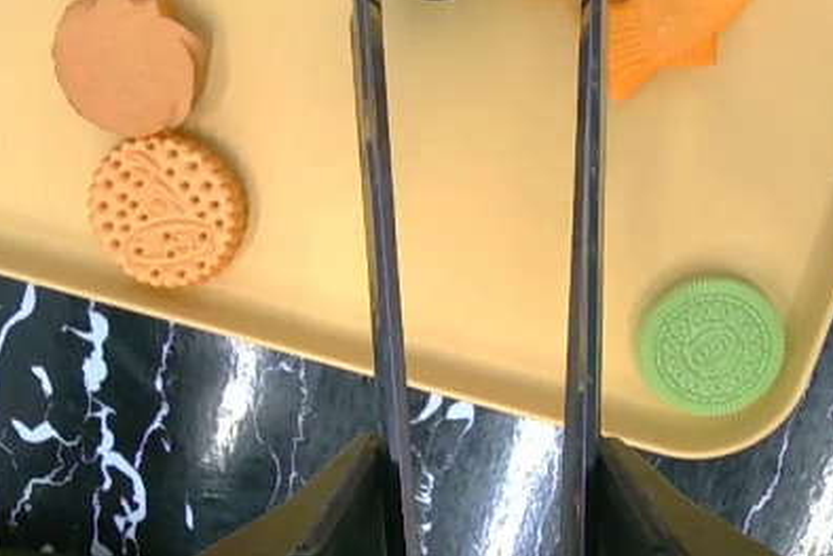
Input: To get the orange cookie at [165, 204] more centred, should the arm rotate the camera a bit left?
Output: yes
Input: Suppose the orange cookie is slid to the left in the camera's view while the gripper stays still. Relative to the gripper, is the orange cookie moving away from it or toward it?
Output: away from it
